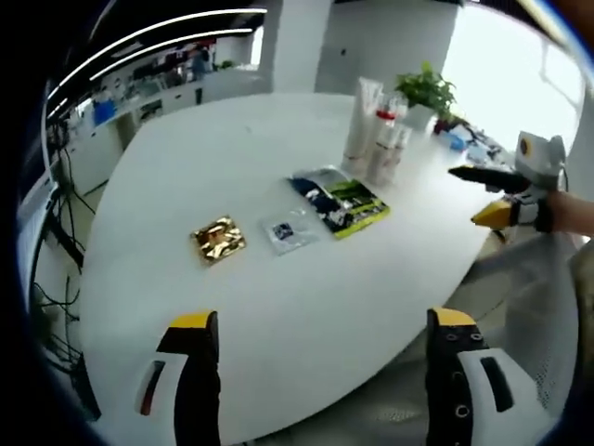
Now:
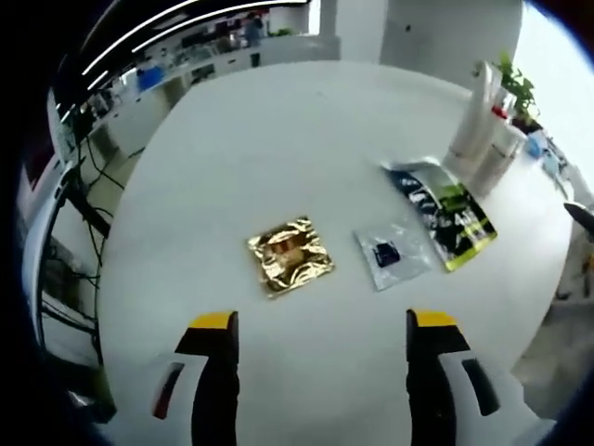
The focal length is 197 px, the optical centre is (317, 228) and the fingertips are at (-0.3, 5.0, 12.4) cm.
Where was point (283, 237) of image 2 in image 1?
[213, 229]
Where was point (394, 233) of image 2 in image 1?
[291, 218]
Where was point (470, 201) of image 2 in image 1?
[362, 190]
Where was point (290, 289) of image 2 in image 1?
[217, 260]
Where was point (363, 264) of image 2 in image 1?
[266, 240]
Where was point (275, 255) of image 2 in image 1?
[208, 241]
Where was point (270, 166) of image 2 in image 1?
[205, 186]
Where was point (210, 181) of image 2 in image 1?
[163, 200]
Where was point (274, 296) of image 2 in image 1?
[207, 266]
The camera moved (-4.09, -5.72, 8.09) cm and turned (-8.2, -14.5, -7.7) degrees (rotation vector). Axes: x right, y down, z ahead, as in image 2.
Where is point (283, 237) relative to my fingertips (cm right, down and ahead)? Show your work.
Match in image 1: (213, 229)
Lens distortion: small
Without the rotation = (213, 229) rotated by (8.2, 14.5, 7.7) degrees = (272, 192)
Parallax in y = 192 - 237 = -45 px
Pixels from centre = 192 - 228 = -36 px
Depth = (focal length · move down - pixels from centre · move ahead) / parallax = (197 · (-5.72) - (-36) · 8.09) / (-45) = (-1126.84 - (-291.24)) / (-45) = -835.6 / (-45) = 18.6 cm
Right of the camera = (x - centre x) · depth / focal length = (283 - 317) · 18.6 / 197 = -3.2 cm
Down from the camera = (y - centre y) · depth / focal length = (237 - 228) · 18.6 / 197 = 0.8 cm
Offset = (right, down, depth) - fingertips = (-3.2, 0.8, 18.6) - (-0.3, 5.0, 12.4) = (-2.9, -4.2, 6.2) cm
Between the fingers? no
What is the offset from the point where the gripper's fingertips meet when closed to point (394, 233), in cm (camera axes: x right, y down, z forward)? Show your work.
Match in image 1: (291, 218)
Lens distortion: too large to triangulate
Depth by eye ≈ 18.7 cm
Right of the camera ≈ 7.8 cm
Down from the camera ≈ 0.5 cm
Offset = (right, down, depth) - fingertips = (7.8, 0.5, 18.7) - (-0.3, 5.0, 12.4) = (8.1, -4.5, 6.3) cm
Between the fingers? no
